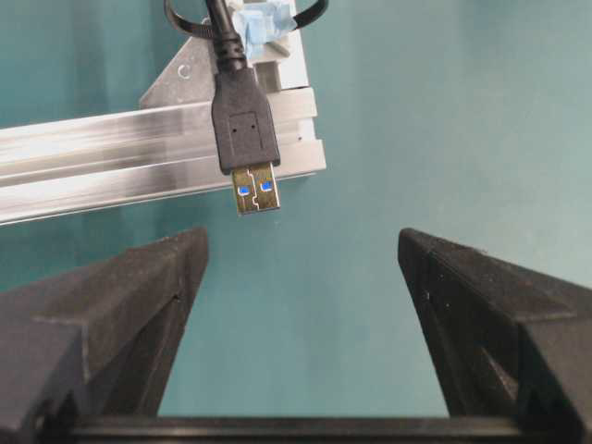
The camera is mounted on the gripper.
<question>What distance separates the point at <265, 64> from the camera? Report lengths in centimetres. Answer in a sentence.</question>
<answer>The point at <265, 64> lies at roughly 20.7 cm from the camera.</answer>
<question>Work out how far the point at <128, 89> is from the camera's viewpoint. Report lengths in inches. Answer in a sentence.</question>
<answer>The depth of the point at <128, 89> is 8.9 in.</answer>
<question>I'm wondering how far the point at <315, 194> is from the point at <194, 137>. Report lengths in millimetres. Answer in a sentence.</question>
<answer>The point at <315, 194> lies at a distance from the point at <194, 137> of about 58 mm.</answer>
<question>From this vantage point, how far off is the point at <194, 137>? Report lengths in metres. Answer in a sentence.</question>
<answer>Seen from the camera, the point at <194, 137> lies at a depth of 0.203 m.</answer>
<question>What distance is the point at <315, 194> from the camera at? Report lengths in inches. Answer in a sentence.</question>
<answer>The estimated depth of the point at <315, 194> from the camera is 9.3 in.</answer>
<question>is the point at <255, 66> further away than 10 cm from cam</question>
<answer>yes</answer>
